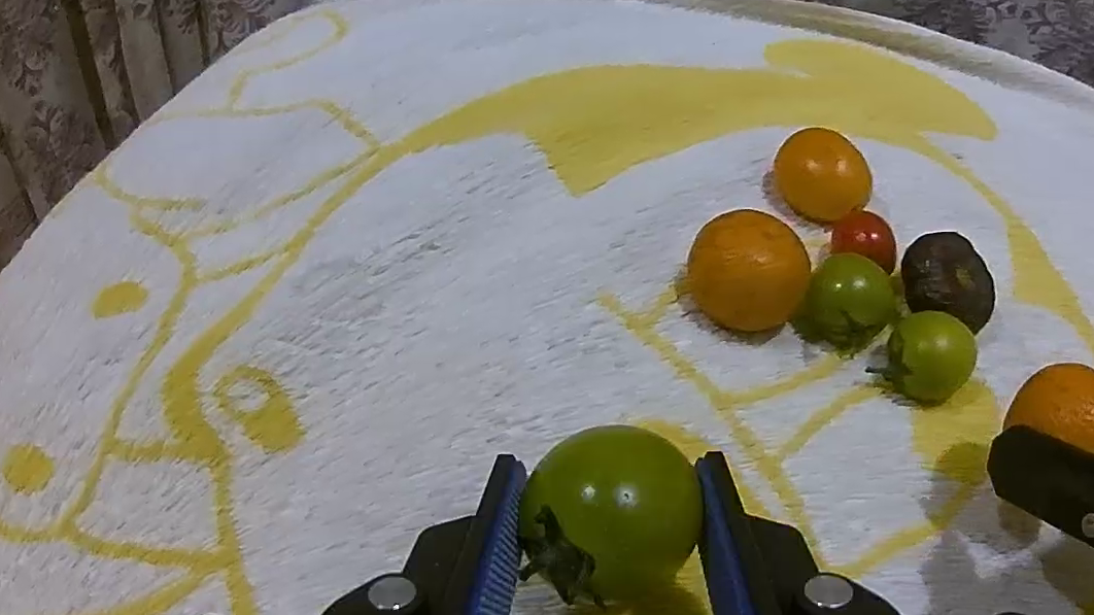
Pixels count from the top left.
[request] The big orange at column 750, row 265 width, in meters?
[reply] 0.037 m
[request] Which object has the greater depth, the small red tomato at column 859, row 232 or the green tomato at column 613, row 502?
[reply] the small red tomato
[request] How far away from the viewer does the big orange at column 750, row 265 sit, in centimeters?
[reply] 18.1 cm
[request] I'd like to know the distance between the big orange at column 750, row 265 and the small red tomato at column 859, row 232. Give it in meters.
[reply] 0.057 m
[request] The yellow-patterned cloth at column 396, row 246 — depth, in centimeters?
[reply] 20.4 cm
